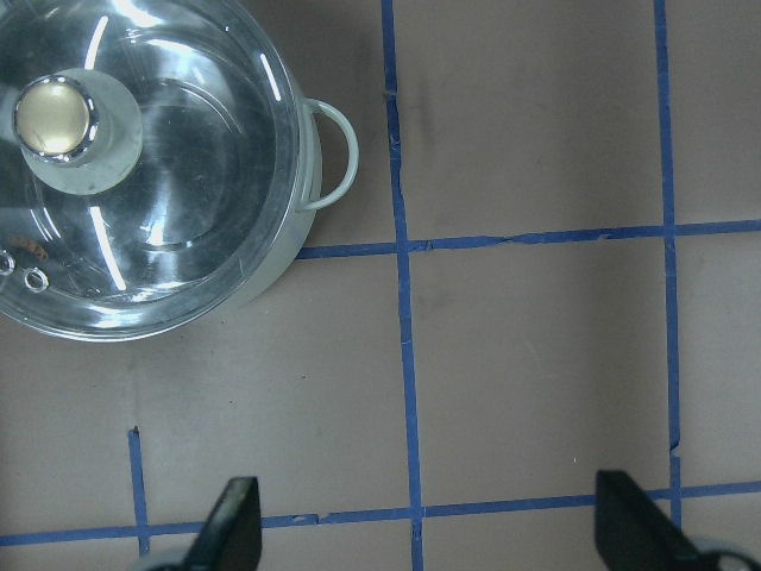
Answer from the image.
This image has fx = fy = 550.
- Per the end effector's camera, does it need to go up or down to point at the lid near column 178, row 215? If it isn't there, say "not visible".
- Up
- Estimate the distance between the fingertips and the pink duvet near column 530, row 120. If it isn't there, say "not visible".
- not visible
